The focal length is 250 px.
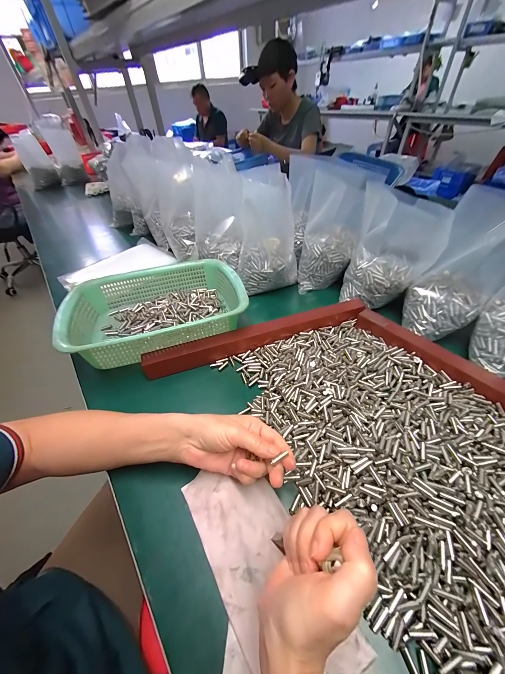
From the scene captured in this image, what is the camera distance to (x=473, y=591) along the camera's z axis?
0.206 m

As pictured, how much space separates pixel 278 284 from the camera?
1.790 feet

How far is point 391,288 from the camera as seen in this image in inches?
17.48

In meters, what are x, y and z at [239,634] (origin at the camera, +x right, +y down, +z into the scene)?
(-0.011, 0.244, 0.203)

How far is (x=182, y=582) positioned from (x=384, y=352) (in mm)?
383

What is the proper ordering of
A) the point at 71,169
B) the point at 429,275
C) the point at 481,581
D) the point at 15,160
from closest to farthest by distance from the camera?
the point at 481,581 < the point at 429,275 < the point at 71,169 < the point at 15,160

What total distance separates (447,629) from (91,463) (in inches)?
14.19

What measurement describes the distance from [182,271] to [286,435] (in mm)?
393

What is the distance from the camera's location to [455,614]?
0.200 m

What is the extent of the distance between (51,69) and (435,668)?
2.055 metres

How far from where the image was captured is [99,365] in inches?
14.86

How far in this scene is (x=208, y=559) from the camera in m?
0.237

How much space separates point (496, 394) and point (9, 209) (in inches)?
95.63

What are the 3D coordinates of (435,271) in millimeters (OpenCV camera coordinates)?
(298, -106, 402)

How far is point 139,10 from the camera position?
539 millimetres

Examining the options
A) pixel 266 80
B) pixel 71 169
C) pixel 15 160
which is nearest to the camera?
pixel 266 80

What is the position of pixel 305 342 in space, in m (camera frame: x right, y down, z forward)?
(0.093, 0.010, 0.435)

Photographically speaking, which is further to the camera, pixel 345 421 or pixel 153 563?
pixel 345 421

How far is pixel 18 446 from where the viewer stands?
0.886 feet

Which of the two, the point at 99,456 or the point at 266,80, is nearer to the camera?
the point at 99,456

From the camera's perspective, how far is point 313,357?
0.407m

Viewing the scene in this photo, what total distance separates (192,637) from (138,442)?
0.556ft

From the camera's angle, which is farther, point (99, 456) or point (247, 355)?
point (247, 355)
